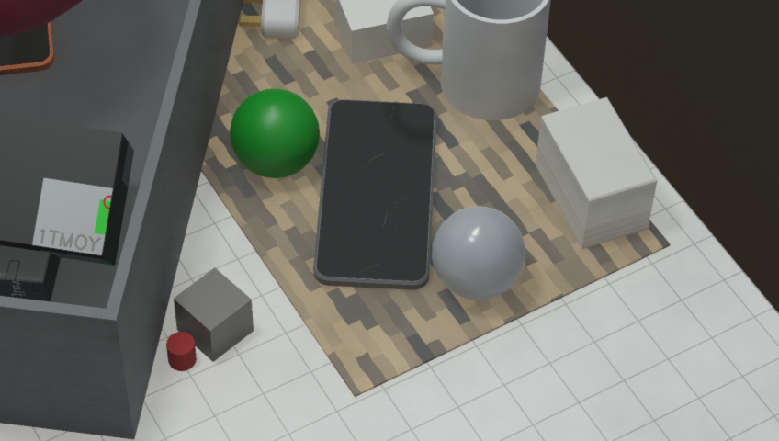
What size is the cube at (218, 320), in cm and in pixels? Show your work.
Physical size ≈ 4.5 cm
Opposite edges: (191, 285), (236, 343)
Apparent size = √((236 - 191)² + (343 - 285)²) = 73 px
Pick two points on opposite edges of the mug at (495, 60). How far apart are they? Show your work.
Physical size ≈ 8.8 cm
Opposite edges: (411, 60), (543, 60)
Apparent size = 543 - 411 = 132 px
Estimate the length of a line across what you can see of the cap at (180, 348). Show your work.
Physical size ≈ 2.3 cm
Opposite edges: (179, 331), (183, 370)
Apparent size = √((183 - 179)² + (370 - 331)²) = 39 px
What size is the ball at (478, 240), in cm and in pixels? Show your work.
Physical size ≈ 5.6 cm
Opposite edges: (478, 207), (478, 299)
Apparent size = 299 - 207 = 92 px
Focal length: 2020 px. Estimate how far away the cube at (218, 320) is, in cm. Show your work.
Distance from the camera = focal length · physical size / apparent size = 2020 · 4.5 / 73 = 124.5 cm
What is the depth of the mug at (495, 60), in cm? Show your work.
Distance from the camera = focal length · physical size / apparent size = 2020 · 8.8 / 132 = 134.7 cm
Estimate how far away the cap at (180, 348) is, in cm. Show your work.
Distance from the camera = focal length · physical size / apparent size = 2020 · 2.3 / 39 = 119.1 cm
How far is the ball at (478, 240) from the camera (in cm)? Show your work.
Distance from the camera = focal length · physical size / apparent size = 2020 · 5.6 / 92 = 123.0 cm
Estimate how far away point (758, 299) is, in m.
1.24
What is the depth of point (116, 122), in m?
1.31
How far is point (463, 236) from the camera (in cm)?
119.4
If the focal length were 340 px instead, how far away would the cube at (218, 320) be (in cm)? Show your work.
Distance from the camera = focal length · physical size / apparent size = 340 · 4.5 / 73 = 21.0 cm
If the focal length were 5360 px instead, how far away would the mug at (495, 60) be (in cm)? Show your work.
Distance from the camera = focal length · physical size / apparent size = 5360 · 8.8 / 132 = 357.3 cm
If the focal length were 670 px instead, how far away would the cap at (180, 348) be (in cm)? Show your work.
Distance from the camera = focal length · physical size / apparent size = 670 · 2.3 / 39 = 39.5 cm
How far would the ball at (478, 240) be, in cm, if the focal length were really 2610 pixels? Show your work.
Distance from the camera = focal length · physical size / apparent size = 2610 · 5.6 / 92 = 158.9 cm
